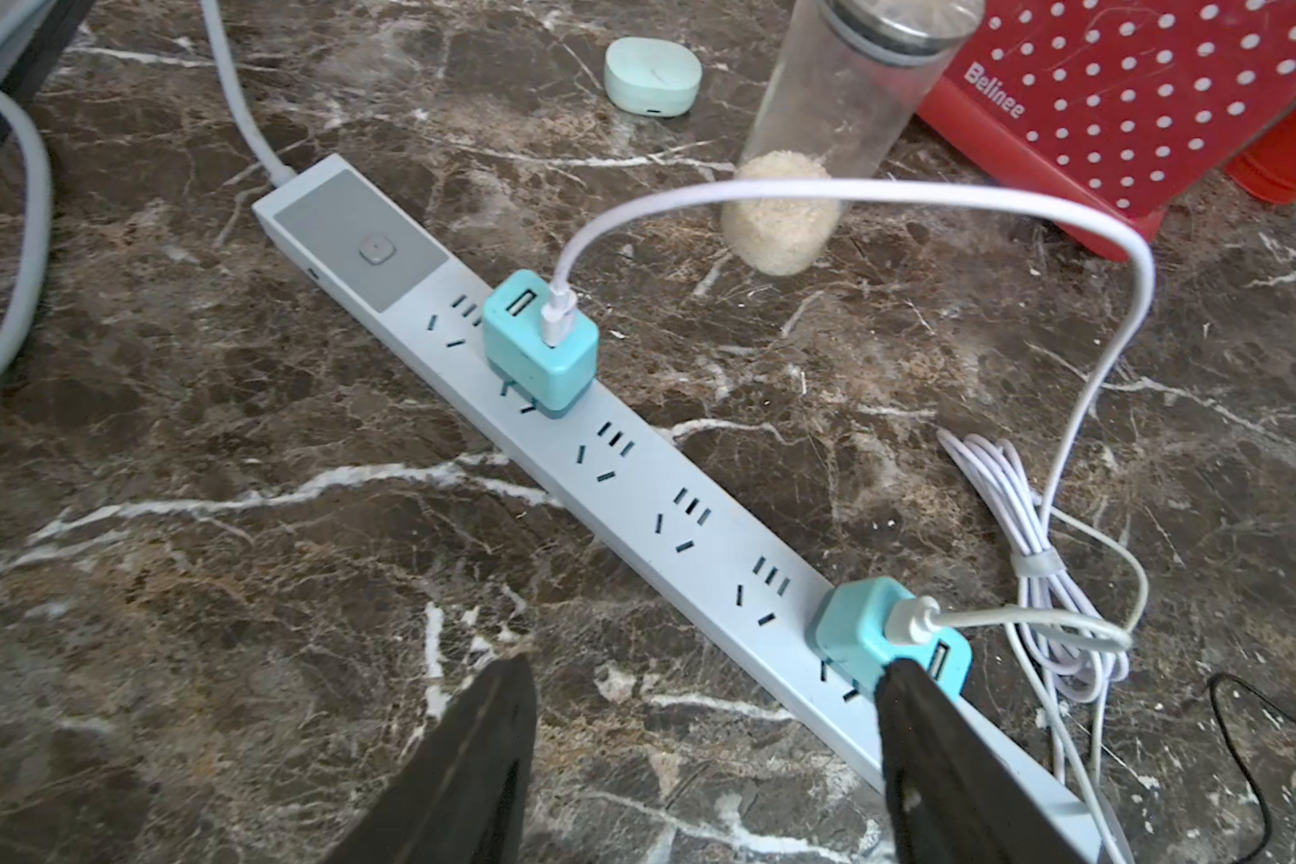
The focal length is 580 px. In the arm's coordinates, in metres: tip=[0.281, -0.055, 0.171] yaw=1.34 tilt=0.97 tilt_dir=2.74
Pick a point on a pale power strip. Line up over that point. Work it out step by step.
Pale power strip: pixel (686, 517)
Spot straight below the gripper: (605, 690)
Offset right in the image ≈ 0.026 m
Offset up in the image ≈ 0.060 m
Image right, in the arm's axes = (cos(yaw), sin(yaw)) = (cos(1.34), sin(1.34)) = (0.229, 0.973)
Image up, in the arm's axes = (-sin(yaw), cos(yaw)) = (-0.973, 0.229)
Move = offset right × image right + offset up × image up = 0.026 × (0.229, 0.973) + 0.060 × (-0.973, 0.229) = (-0.052, 0.039) m
Goal = tip + move = (0.281, -0.055) + (-0.052, 0.039) = (0.229, -0.016) m
Length of the move = √((-0.052)² + 0.039²) = 0.065 m
Lined up before moving (within 0.02 m)? 0.065 ≥ 0.02, so no
